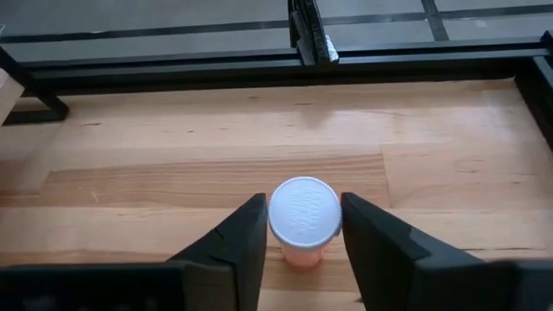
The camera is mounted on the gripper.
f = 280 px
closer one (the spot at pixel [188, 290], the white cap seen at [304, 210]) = spot at pixel [188, 290]
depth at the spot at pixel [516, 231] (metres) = 0.149
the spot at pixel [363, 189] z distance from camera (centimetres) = 16.8
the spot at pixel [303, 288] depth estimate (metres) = 0.144
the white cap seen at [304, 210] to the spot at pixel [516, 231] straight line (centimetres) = 13.0
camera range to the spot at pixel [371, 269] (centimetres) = 7.8
